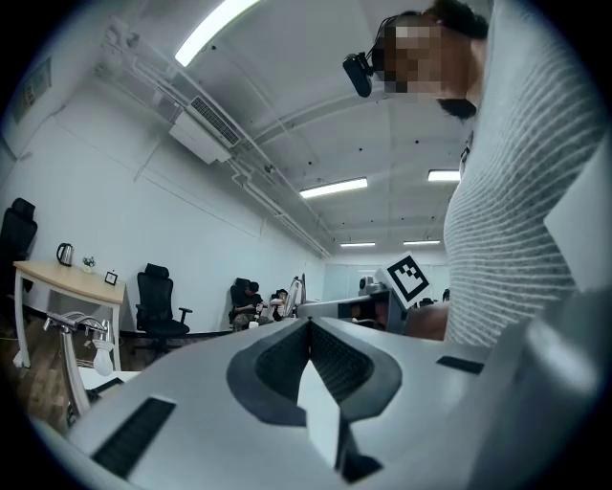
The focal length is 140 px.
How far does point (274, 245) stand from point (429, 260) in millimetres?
5676

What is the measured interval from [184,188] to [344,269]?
231.51 inches

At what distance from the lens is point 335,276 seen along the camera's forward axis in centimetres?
610.1

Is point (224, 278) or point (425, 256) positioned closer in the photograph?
point (224, 278)

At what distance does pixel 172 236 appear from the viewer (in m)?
1.699

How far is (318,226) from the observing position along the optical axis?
539.4 cm

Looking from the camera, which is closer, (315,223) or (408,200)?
(408,200)

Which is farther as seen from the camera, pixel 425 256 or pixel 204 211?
pixel 425 256

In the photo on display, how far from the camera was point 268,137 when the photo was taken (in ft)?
7.069

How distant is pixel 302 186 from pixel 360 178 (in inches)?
74.41

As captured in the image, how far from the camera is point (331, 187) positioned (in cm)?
234.1

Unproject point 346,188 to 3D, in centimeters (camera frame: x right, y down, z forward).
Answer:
(68.5, -94.4, 228.6)

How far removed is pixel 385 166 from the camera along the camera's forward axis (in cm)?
260.6

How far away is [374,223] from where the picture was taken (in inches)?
196.88

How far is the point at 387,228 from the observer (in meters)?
4.776

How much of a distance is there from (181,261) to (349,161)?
11.748 feet

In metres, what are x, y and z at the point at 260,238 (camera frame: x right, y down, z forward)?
(-1.097, -0.127, 3.391)

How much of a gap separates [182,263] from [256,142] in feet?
8.054

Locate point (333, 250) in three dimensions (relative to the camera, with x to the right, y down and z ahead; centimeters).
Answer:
(125.1, 28.6, 650.4)

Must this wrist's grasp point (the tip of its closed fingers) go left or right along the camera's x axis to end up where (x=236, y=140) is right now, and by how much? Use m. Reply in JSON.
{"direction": "left", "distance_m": 1.021}

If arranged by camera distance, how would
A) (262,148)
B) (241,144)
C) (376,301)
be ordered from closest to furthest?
(376,301) → (241,144) → (262,148)

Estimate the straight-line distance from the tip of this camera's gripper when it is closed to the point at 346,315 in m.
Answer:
0.088

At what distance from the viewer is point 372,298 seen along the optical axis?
18.1 cm

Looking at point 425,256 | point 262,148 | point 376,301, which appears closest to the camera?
point 376,301

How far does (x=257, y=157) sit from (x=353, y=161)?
6.432 ft

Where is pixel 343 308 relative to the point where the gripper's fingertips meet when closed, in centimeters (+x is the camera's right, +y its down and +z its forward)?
(4.1, 3.1, 6.5)

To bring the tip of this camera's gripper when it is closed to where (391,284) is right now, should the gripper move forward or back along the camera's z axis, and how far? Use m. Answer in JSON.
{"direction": "forward", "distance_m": 0.056}
